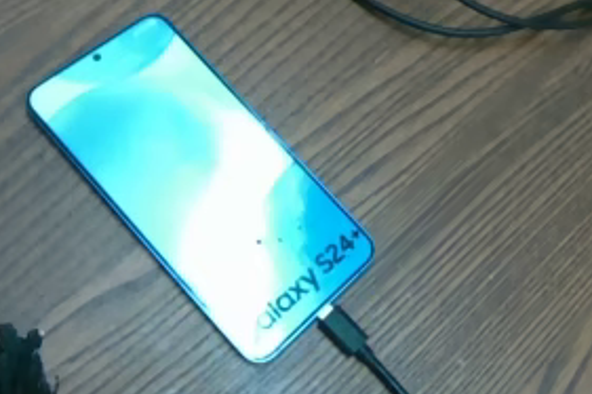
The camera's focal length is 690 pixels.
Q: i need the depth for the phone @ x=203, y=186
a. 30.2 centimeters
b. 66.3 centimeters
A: a.
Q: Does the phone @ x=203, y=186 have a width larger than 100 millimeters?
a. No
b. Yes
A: a.
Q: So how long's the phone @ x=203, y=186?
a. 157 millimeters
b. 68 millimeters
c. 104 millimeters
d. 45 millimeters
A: a.
